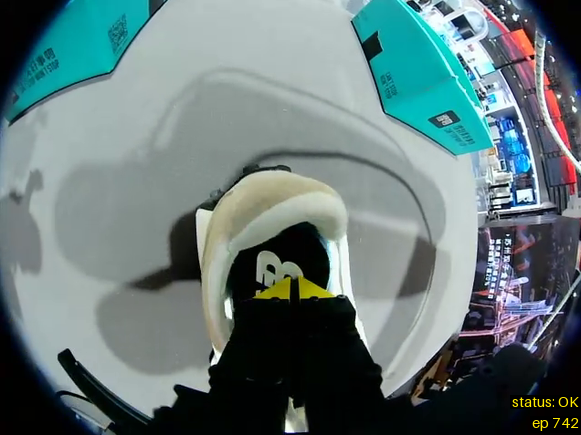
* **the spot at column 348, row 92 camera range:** 8.9 inches.
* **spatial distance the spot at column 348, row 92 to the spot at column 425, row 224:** 10.1 inches.
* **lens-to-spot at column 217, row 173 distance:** 6.3 inches.
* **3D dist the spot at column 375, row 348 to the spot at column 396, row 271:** 5.2 inches.
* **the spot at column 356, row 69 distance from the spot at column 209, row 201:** 12.0 inches.
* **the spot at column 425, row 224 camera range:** 11.2 inches.
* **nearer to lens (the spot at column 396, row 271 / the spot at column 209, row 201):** The spot at column 209, row 201.
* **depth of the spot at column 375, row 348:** 9.2 inches.
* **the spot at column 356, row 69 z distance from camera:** 9.4 inches.
